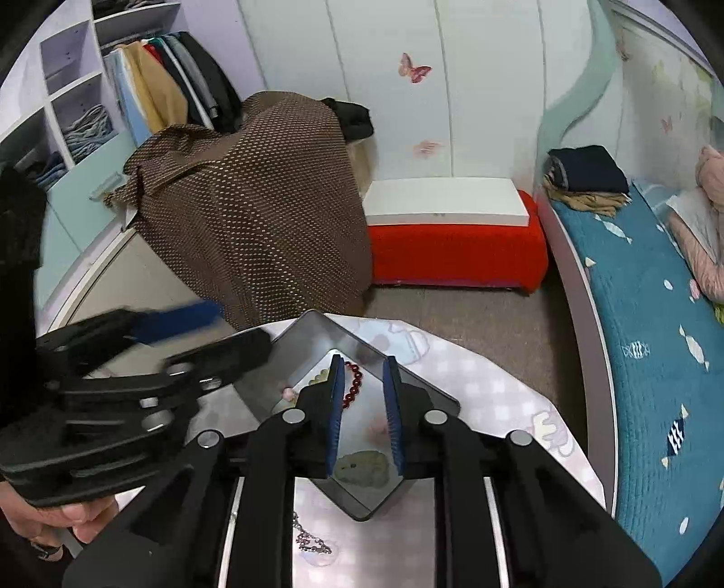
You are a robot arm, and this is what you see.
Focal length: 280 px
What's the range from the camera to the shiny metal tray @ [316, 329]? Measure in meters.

Its depth is about 0.242 m.

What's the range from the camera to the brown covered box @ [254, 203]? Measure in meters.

Its depth is about 0.513 m.

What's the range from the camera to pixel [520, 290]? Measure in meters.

Its depth is about 1.091 m.

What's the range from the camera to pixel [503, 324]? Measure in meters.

Its depth is about 1.008 m.

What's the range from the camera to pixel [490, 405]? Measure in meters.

Its depth is about 0.203 m.

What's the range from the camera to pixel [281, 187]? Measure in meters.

Its depth is about 0.581 m.

